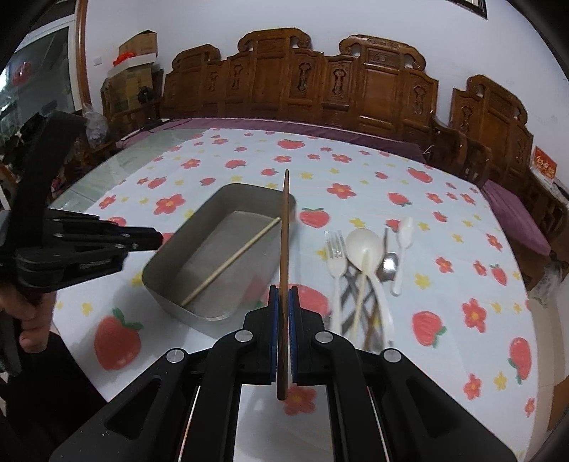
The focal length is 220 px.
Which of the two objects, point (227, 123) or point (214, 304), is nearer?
point (214, 304)

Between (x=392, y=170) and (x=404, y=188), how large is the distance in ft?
0.29

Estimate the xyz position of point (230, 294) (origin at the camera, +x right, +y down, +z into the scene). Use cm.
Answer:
(-6.3, 6.6, 25.0)

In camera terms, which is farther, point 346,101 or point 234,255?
point 346,101

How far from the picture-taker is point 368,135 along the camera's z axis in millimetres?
1062

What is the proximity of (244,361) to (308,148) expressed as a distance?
607 mm

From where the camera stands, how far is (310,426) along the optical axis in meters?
0.14

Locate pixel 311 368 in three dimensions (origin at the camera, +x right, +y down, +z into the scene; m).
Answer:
(0.010, 0.045, 0.067)

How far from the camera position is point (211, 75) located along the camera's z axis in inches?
49.14

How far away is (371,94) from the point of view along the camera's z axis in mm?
983

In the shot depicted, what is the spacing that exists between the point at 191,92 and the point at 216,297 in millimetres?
1814

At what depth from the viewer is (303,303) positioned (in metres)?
0.24

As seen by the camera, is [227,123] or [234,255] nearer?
[234,255]

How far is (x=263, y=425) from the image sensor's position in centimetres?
14.6

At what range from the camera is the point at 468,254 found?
29.3 centimetres

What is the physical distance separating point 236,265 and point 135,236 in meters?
0.14

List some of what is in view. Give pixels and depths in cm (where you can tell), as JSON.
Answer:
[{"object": "white plastic fork", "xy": [336, 259], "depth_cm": 28.2}, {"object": "dark brown chopstick", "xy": [285, 227]}, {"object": "small metal spoon", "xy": [389, 265], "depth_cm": 26.1}, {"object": "small white spoon", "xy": [405, 231], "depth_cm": 32.2}, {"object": "large cream spoon", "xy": [365, 247], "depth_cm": 28.2}]

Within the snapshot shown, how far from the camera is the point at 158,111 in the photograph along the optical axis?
1.51 metres
